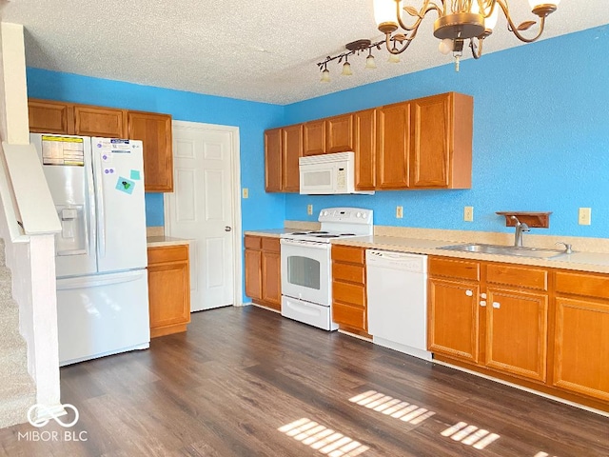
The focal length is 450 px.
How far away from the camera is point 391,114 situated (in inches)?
156

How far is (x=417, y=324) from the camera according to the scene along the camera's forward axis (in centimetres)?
351

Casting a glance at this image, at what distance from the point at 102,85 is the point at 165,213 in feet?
4.46

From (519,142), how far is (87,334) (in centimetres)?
364

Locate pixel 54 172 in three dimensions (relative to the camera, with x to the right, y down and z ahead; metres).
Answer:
(-1.82, -0.41, 3.31)

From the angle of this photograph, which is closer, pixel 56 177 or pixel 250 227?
pixel 56 177

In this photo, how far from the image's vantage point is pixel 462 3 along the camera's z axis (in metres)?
1.76

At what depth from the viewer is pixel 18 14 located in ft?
9.16

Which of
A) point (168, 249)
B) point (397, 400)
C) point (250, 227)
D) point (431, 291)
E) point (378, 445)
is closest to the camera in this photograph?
point (378, 445)

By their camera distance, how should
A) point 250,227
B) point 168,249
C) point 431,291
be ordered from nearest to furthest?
1. point 431,291
2. point 168,249
3. point 250,227

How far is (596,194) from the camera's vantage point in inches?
121

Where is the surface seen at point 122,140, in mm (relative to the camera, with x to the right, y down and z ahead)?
(-1460, -705, 3633)

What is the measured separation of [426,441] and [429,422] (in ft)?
0.68

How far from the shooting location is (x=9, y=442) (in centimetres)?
240

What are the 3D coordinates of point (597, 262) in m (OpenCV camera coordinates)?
(1.69, 0.19, 2.62)

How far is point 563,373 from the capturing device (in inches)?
107

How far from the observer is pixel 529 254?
3146 mm

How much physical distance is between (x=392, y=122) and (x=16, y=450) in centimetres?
347

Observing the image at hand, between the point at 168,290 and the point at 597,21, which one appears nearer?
the point at 597,21

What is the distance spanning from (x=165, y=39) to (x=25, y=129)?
3.70 feet

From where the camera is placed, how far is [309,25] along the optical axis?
3.01 metres

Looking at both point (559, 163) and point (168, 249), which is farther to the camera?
point (168, 249)

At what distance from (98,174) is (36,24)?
107cm
